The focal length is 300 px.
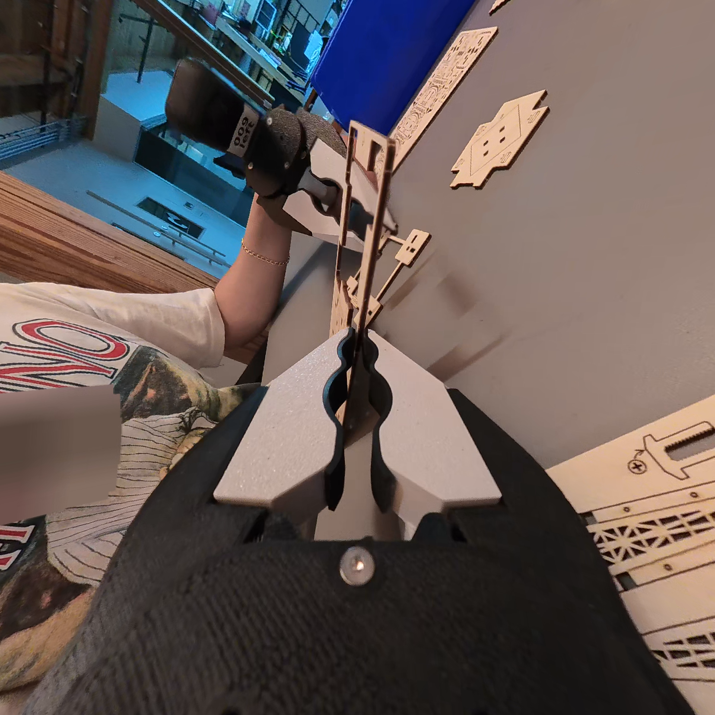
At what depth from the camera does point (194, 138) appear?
218 millimetres

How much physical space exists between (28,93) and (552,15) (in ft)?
18.808

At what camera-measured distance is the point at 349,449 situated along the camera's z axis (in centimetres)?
18.9

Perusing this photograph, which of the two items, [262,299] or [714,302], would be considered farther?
[262,299]

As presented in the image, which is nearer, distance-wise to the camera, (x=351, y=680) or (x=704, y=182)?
(x=351, y=680)

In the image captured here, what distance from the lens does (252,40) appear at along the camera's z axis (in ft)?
15.305

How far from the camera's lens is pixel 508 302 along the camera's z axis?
13.6 cm

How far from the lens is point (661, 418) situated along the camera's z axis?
0.082m

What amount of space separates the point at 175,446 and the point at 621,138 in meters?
0.405

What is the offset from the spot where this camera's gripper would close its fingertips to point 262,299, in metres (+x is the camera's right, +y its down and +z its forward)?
(-0.137, -0.069, 0.282)

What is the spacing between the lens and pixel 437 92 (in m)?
0.295

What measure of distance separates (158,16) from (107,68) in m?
0.974

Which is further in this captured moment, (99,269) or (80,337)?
(99,269)

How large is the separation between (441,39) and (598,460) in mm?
452

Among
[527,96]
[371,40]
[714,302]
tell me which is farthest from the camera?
[371,40]

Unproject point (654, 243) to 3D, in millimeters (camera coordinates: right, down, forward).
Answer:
(98, -38, 99)

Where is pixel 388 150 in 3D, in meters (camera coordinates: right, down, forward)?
(0.010, -0.067, 0.098)

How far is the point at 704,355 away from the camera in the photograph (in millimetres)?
80

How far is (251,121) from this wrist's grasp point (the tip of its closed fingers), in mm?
239

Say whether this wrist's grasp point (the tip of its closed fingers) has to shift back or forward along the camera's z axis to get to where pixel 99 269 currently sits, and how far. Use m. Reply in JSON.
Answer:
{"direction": "forward", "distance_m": 0.621}

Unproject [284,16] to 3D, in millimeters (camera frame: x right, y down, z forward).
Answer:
(-1120, -5251, 4615)

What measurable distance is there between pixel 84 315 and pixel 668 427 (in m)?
0.495

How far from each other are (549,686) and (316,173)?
308 mm

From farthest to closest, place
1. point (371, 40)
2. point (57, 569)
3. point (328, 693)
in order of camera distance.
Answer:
point (371, 40) → point (57, 569) → point (328, 693)

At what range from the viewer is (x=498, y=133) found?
18.8cm

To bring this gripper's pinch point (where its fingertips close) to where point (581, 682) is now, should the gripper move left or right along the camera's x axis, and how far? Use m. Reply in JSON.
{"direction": "right", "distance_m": 0.029}

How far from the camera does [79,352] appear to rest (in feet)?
1.017
